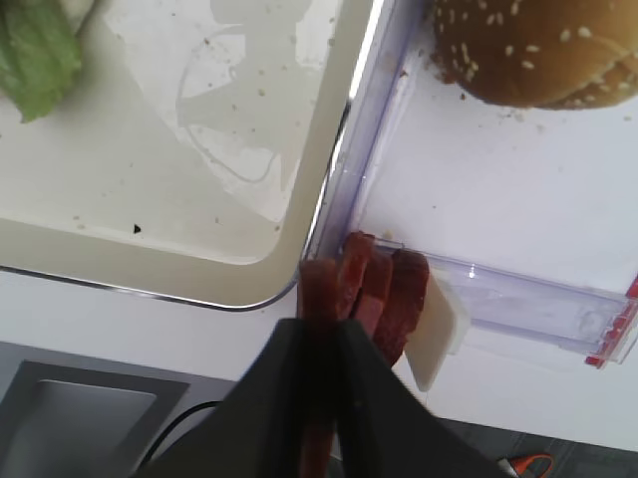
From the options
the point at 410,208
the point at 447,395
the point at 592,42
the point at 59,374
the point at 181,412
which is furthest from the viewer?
the point at 59,374

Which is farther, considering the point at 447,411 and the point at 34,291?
the point at 447,411

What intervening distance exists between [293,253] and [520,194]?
11.2cm

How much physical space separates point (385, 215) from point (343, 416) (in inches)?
6.39

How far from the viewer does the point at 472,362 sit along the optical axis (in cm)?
27.3

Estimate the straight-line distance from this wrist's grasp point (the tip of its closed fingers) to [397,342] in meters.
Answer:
0.080

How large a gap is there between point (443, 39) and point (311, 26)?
0.204 ft

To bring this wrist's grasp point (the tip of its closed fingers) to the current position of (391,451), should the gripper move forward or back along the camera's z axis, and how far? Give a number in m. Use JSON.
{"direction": "back", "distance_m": 0.053}

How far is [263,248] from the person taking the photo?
233 millimetres

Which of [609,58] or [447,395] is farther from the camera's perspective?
[447,395]

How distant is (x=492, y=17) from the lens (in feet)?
0.423

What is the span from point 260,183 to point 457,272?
10.9 centimetres

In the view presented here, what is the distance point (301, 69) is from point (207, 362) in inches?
6.26

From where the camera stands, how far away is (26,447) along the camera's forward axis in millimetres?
398

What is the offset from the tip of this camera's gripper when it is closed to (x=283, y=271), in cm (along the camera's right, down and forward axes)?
(-1.7, -1.1, 10.6)

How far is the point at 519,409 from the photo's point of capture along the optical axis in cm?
29.1

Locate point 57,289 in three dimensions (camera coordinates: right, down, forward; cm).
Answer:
(-12.6, 3.1, 23.5)

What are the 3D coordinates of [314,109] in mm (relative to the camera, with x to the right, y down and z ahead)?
(-3, -49, 207)

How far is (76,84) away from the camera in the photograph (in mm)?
196

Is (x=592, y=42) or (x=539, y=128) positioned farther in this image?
(x=539, y=128)

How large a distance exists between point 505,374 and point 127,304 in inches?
8.25

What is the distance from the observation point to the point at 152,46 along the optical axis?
0.632 ft

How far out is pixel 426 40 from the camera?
0.663 feet

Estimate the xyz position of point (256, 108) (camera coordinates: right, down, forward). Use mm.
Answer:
(-27, -49, 206)

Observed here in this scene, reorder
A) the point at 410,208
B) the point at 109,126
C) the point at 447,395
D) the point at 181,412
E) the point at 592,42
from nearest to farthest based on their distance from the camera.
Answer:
the point at 592,42 < the point at 109,126 < the point at 410,208 < the point at 447,395 < the point at 181,412

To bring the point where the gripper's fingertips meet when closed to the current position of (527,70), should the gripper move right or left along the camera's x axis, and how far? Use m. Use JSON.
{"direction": "right", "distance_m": 0.054}

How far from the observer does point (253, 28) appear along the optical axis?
19.3cm
